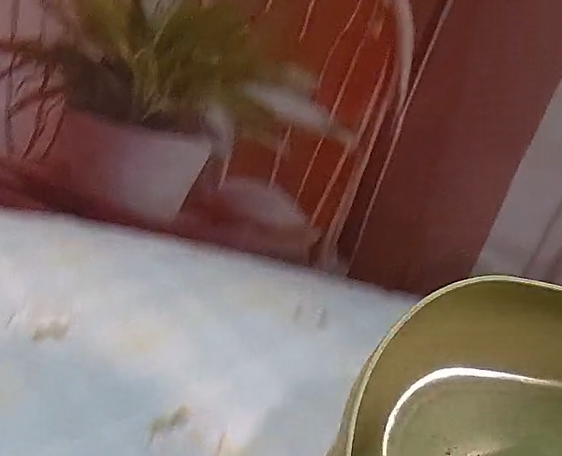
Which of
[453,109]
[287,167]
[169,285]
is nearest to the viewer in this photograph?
[169,285]

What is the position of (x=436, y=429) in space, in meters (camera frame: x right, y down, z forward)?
(0.048, 0.062, 0.189)

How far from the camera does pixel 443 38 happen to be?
0.489 meters

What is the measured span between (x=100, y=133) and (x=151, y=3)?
0.131m

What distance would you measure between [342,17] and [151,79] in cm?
16.9

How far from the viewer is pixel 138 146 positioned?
0.572 meters

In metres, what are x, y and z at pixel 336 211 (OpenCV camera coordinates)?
(0.051, -0.016, 0.591)

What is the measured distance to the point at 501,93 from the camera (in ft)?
1.658

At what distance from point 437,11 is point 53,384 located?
387 millimetres

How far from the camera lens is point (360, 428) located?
7.20 inches

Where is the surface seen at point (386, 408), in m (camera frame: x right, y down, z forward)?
(0.032, 0.055, 0.191)

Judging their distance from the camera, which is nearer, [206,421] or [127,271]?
[206,421]

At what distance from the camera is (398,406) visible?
0.632 ft

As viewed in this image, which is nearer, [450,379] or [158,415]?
[450,379]

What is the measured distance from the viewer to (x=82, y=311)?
436 mm

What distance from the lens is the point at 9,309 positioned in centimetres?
42.4

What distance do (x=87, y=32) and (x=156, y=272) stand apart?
0.728 ft

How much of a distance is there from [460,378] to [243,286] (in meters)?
0.308

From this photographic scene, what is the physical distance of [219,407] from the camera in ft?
1.262

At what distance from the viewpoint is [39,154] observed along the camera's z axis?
1.946 feet

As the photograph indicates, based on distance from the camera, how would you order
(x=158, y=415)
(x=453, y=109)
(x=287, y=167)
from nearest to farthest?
(x=158, y=415) < (x=453, y=109) < (x=287, y=167)

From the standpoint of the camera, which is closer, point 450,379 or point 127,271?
point 450,379

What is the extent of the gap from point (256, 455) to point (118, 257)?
0.213 metres
